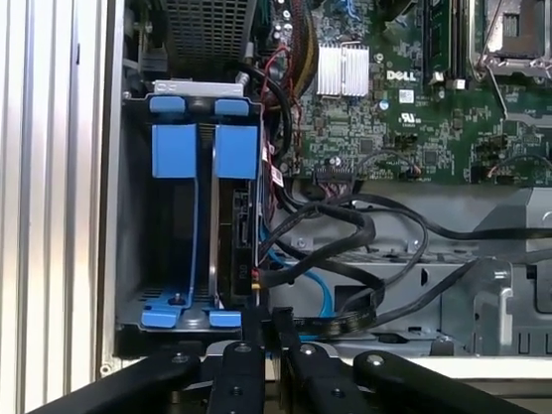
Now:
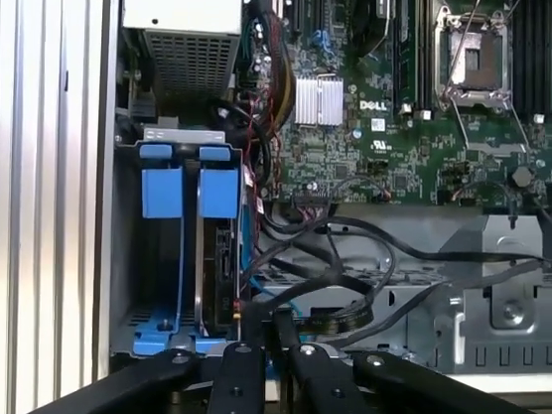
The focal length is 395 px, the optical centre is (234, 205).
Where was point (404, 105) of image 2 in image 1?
[435, 74]
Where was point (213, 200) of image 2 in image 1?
[230, 158]
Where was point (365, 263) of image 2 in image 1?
[392, 244]
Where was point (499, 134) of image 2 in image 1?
[541, 107]
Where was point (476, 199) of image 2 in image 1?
[513, 176]
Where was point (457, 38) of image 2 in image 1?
[494, 2]
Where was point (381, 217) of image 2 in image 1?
[409, 196]
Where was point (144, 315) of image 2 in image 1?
[155, 291]
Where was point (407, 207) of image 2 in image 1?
[437, 186]
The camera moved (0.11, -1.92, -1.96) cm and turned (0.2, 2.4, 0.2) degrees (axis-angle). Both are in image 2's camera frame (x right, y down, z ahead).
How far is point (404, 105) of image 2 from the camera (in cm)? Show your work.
In image 1: (435, 74)
Lens distortion: small
Corrected for the turn = (435, 74) rotated by (-0.2, -2.4, -0.2) degrees = (414, 77)
Disparity in y = 77 - 105 = -28 px
Pixels from centre = 77 - 205 = -128 px
Depth = (focal length * move down - pixels from centre * move ahead) / disparity = (395 * (-1.92) - (-128) * (-1.96)) / (-28) = (-758.4 - 250.88) / (-28) = -1009.28 / (-28) = 36.0 cm
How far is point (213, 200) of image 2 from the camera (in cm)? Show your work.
In image 1: (230, 158)
Lens distortion: small
Corrected for the turn = (230, 158) rotated by (-0.2, -2.4, -0.2) degrees = (213, 159)
Disparity in y = 159 - 200 = -41 px
Pixels from centre = 159 - 205 = -46 px
Depth = (focal length * move down - pixels from centre * move ahead) / disparity = (395 * (-1.92) - (-46) * (-1.96)) / (-41) = (-758.4 - 90.16) / (-41) = -848.56 / (-41) = 20.7 cm
